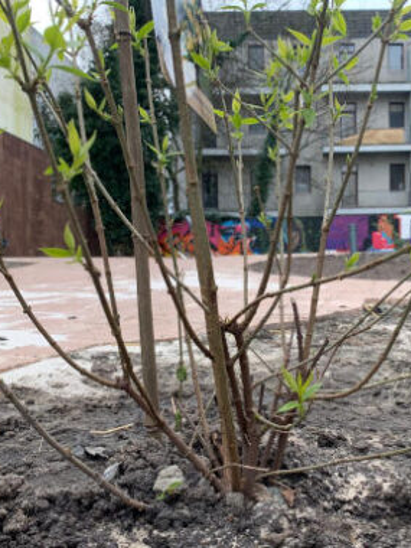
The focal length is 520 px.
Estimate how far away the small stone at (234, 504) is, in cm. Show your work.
Edge pixels: (235, 492), (235, 513)
Physical size ≈ 4.2 cm
Apparent size = 513 − 492 = 21 px
Depth = focal length × physical size ÷ apparent size = 520 × 4.2 ÷ 21 = 104.0 cm
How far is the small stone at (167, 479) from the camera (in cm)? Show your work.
Edge pixels: (154, 480), (185, 480)
Physical size ≈ 6.2 cm
Apparent size = 185 − 154 = 31 px
Depth = focal length × physical size ÷ apparent size = 520 × 6.2 ÷ 31 = 104.0 cm
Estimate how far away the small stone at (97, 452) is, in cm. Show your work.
Edge pixels: (83, 453), (108, 452)
Physical size ≈ 5.9 cm
Apparent size = √((108 − 83)² + (453 − 452)²) = 25 px
Depth = focal length × physical size ÷ apparent size = 520 × 5.9 ÷ 25 = 122.7 cm
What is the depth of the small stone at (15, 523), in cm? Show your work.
Edge pixels: (3, 533), (25, 514)
Physical size ≈ 5.2 cm
Apparent size = √((25 − 3)² + (533 − 514)²) = 29 px
Depth = focal length × physical size ÷ apparent size = 520 × 5.2 ÷ 29 = 93.2 cm
